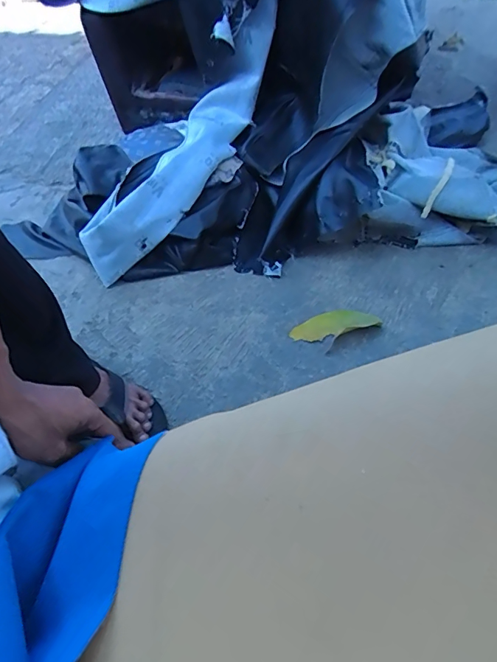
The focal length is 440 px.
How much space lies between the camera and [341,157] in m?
0.882

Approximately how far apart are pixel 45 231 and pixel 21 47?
4.575 feet

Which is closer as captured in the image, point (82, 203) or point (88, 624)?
point (88, 624)

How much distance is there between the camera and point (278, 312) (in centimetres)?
86.7

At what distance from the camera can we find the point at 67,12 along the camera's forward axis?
200.1 cm

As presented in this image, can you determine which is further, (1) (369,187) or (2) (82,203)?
(2) (82,203)

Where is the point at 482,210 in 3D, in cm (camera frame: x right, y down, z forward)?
(46.3, -23.8, 87.2)

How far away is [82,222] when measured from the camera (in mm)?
995

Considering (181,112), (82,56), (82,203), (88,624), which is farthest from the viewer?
(82,56)

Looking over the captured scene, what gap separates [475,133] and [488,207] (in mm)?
442

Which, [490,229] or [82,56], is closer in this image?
[490,229]

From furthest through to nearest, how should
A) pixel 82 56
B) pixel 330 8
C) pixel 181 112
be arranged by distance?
pixel 82 56
pixel 181 112
pixel 330 8

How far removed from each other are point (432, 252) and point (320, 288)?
271 mm

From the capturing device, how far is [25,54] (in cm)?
185.4

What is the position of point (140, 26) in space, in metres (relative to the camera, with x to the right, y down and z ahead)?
(-0.284, -0.803, 1.161)

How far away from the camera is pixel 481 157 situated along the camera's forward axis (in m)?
0.924

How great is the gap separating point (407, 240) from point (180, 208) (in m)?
0.496

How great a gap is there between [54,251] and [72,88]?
38.96 inches

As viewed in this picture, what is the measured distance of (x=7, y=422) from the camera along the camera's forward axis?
0.378 meters

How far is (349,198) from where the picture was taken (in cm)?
85.9

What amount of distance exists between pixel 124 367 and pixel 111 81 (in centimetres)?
80.1

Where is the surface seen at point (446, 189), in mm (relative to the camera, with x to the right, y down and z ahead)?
(415, -296, 924)

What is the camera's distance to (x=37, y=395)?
0.401 m
